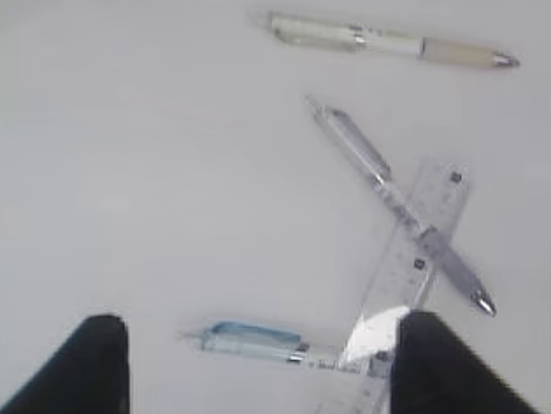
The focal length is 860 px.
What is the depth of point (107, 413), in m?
0.103
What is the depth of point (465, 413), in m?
0.090
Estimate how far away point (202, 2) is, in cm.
46.4
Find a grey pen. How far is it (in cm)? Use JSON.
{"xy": [336, 123], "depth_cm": 44.9}
